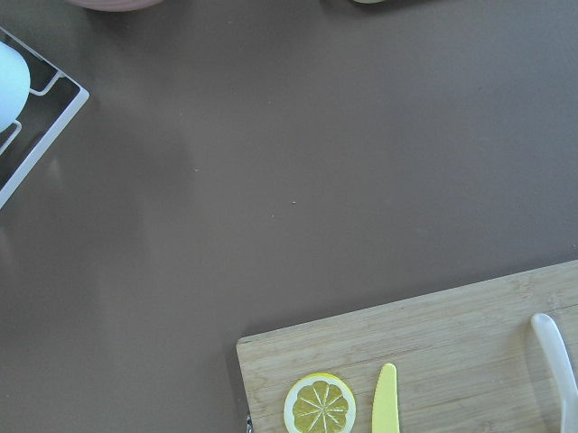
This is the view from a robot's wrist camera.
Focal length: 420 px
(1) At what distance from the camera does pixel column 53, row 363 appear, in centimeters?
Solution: 35.4 cm
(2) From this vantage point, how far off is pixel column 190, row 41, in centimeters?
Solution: 37.8 cm
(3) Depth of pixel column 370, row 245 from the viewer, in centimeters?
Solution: 36.7 cm
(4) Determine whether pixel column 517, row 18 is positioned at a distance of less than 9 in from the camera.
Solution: no
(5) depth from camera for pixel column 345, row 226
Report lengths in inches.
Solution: 14.5 in
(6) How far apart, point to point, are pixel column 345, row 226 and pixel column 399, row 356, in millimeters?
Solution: 116 mm
